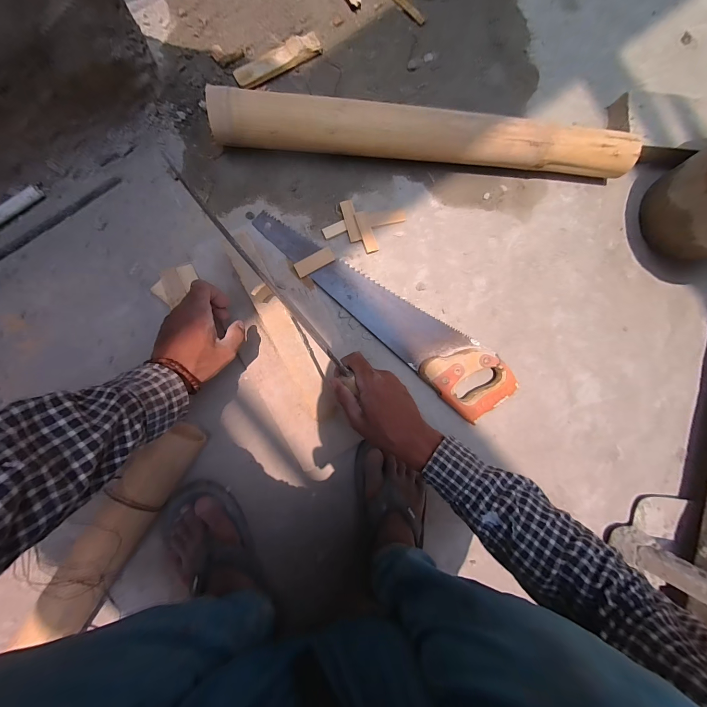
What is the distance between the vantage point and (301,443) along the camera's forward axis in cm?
50.2

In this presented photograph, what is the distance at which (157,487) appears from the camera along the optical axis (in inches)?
16.87

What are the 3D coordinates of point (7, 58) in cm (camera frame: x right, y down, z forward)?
(-34.7, -29.6, 31.8)

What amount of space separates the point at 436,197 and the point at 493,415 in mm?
391

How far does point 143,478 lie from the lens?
1.385 ft

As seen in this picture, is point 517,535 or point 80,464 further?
point 517,535

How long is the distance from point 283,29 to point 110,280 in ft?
1.551

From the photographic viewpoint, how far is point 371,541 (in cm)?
48.0

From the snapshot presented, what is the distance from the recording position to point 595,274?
61.0cm

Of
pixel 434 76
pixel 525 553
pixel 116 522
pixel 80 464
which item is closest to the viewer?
pixel 80 464

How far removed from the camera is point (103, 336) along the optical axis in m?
0.461

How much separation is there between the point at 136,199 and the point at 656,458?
3.290 ft

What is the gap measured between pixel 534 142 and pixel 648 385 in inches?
19.81

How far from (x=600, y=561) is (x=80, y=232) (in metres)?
0.733

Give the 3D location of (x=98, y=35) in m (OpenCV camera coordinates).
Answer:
(-0.283, -0.352, 0.351)

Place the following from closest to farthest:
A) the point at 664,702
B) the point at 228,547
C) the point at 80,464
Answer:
1. the point at 664,702
2. the point at 80,464
3. the point at 228,547

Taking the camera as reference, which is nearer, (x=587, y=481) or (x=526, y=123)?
(x=526, y=123)

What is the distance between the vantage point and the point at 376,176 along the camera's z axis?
0.529 meters

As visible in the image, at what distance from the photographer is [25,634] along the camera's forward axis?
15.46 inches

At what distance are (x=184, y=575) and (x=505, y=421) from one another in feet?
1.828

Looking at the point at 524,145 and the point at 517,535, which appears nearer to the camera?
the point at 517,535

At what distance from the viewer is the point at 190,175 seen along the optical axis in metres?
0.481

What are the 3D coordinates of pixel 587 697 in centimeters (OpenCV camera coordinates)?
(11.7, 17.3, 15.9)
